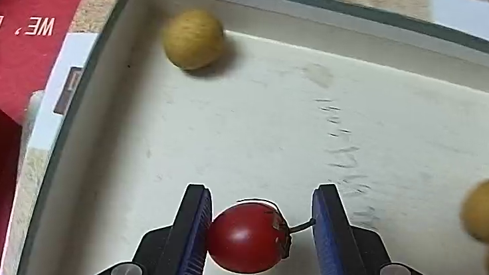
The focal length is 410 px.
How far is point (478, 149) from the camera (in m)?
0.180
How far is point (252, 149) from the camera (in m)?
0.172
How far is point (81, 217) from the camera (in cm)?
14.7
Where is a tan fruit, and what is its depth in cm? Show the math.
Location: (193, 38)
Edge pixels: (163, 50), (223, 30)
Span in pixels = √((223 - 163)² + (50 - 30)²) = 63 px
Physical span ≈ 2.8 cm
Depth = focal length × physical span / span in pixels = 410 × 2.8 / 63 = 18.2 cm
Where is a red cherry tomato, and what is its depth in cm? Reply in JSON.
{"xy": [245, 237], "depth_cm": 10.6}
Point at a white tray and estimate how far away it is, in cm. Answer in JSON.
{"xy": [325, 10], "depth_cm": 17.3}
